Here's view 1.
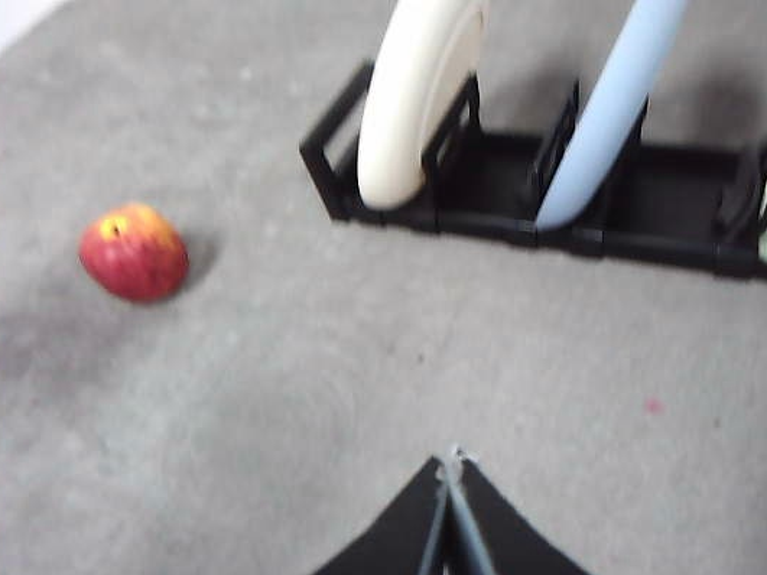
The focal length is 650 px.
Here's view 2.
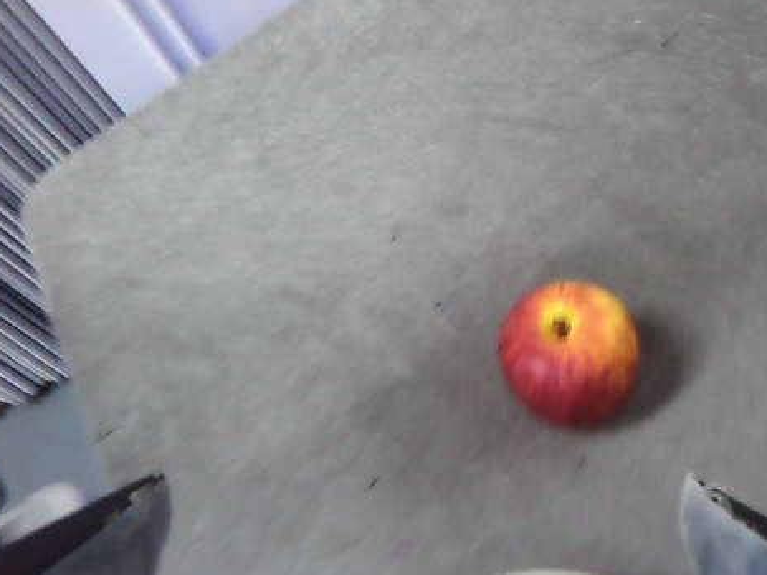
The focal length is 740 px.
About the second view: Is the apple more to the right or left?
Right.

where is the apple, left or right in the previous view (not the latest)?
Left.

